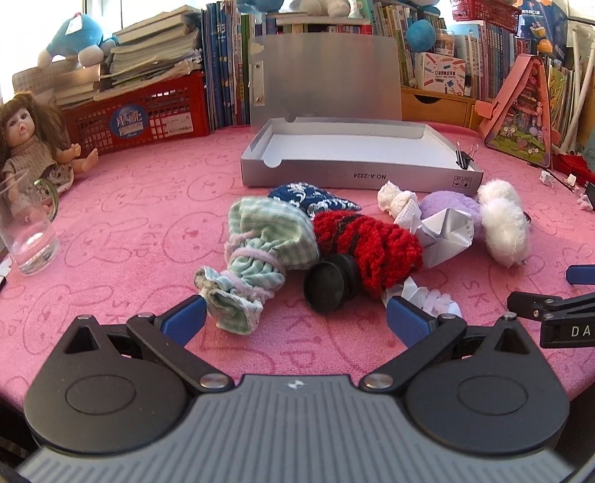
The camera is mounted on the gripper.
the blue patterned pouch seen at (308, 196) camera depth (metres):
0.257
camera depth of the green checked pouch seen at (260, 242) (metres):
0.195
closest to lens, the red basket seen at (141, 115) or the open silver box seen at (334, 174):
open silver box
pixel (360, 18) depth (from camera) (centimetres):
48.4
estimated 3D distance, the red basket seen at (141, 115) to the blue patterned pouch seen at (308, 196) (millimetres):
540
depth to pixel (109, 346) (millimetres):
66
